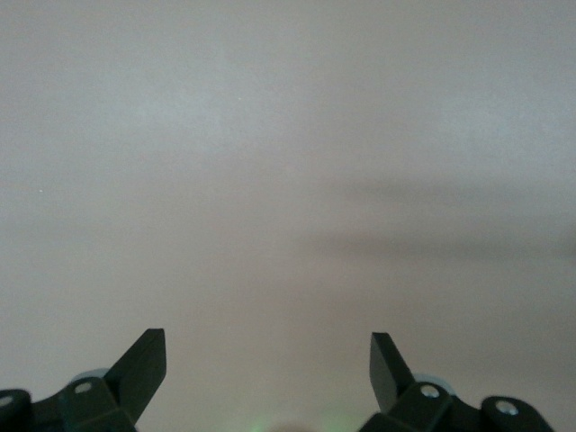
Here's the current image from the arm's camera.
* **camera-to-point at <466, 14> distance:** 52.7 centimeters
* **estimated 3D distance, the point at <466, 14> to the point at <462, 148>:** 20.1 centimeters
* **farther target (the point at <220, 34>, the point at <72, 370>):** The point at <72, 370>
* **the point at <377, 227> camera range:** 60.0 centimeters
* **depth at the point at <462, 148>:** 56.9 centimeters
